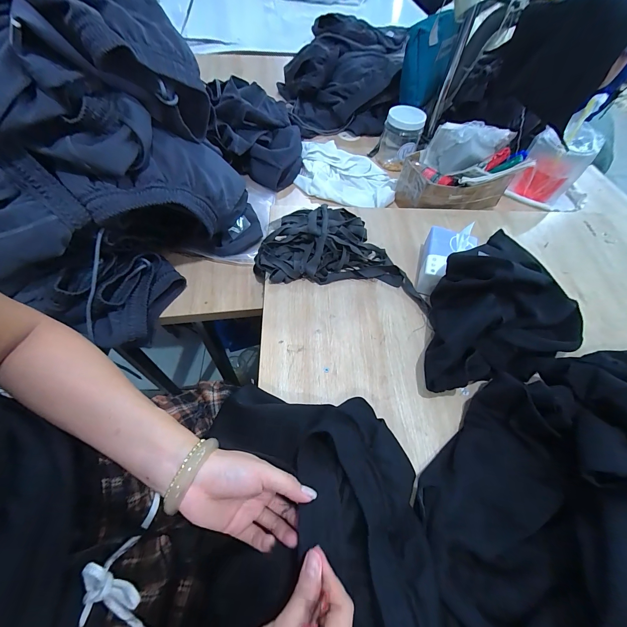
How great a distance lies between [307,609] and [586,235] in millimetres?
811

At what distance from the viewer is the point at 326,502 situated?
297 mm

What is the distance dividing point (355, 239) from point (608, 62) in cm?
68.1

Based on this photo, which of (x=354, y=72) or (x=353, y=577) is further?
(x=354, y=72)

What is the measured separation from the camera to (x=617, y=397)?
13.33 inches

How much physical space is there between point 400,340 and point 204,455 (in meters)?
0.320

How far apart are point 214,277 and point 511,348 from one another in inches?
19.92

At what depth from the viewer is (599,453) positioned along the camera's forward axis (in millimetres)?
310

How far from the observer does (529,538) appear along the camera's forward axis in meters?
0.330

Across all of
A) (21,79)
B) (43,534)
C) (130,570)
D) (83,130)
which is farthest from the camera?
(83,130)

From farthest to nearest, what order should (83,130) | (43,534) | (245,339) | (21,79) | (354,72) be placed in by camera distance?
(245,339) > (354,72) > (83,130) > (21,79) > (43,534)

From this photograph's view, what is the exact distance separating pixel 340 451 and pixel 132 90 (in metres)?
0.552

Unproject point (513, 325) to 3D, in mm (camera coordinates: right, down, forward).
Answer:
(294, 17, 438)

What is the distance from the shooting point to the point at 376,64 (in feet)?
2.624

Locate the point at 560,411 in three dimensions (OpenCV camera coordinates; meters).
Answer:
(0.286, 0.113, 0.346)

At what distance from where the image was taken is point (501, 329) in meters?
0.438

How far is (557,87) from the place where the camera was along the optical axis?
0.663 m

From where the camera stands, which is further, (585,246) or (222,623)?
(585,246)

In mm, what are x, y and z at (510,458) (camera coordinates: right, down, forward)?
(242, 179, 367)

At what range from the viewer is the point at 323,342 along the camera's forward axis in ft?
1.526

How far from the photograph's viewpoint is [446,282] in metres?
0.462

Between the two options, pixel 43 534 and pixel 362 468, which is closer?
pixel 43 534

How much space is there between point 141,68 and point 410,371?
55.9 cm
